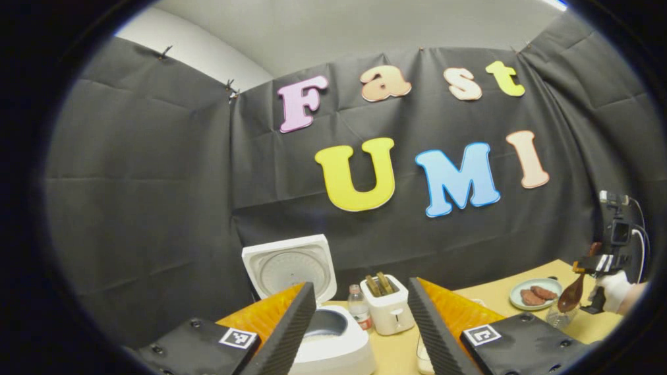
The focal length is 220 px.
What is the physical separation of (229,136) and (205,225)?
0.665m

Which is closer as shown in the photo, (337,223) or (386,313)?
(386,313)

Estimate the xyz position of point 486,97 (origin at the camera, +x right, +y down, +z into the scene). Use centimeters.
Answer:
(78.8, -55.6, 79.7)

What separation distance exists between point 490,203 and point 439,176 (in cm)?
29.8

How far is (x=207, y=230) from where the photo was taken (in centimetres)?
92.0

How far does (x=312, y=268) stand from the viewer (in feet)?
2.064

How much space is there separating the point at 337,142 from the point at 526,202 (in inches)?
40.70

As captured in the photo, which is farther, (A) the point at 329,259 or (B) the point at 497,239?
(B) the point at 497,239

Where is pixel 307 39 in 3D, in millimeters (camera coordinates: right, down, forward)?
(-427, -2239, 2134)

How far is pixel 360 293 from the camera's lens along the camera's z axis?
0.629 metres

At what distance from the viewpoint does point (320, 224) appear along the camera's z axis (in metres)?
1.003

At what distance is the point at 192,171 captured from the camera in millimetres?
925

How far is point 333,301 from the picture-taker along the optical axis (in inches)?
37.80

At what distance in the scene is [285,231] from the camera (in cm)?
104.4

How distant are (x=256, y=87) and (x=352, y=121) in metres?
0.805

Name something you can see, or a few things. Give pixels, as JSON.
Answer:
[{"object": "rice cooker", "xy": [331, 360]}, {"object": "small white container", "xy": [424, 363]}, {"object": "clear holder", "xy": [555, 316]}, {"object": "plate", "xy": [532, 294]}]

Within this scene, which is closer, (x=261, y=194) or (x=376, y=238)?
(x=376, y=238)

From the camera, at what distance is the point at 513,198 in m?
0.739
